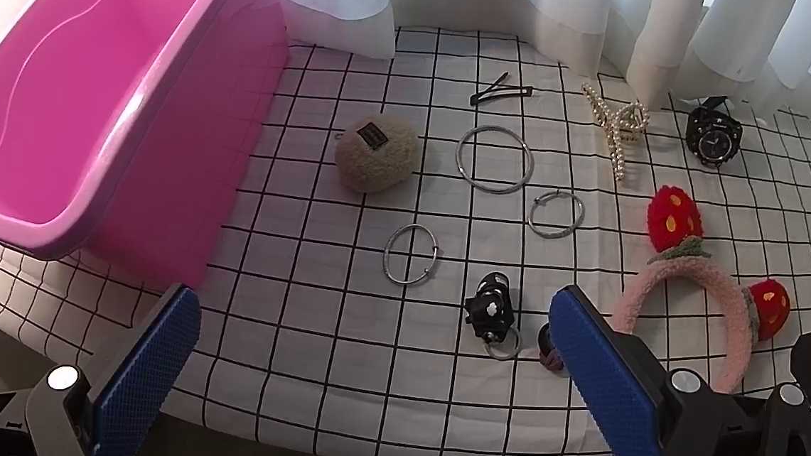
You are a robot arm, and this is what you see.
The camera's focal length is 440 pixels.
The black hair clip sits 431 millimetres from the camera.
The true width of the beige fuzzy ball is 73 millimetres.
From the viewpoint of this photo, the checked tablecloth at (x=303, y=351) is 317 millimetres away.
From the camera's viewpoint, the farther of the beige fuzzy ball and the pink bin is the pink bin.
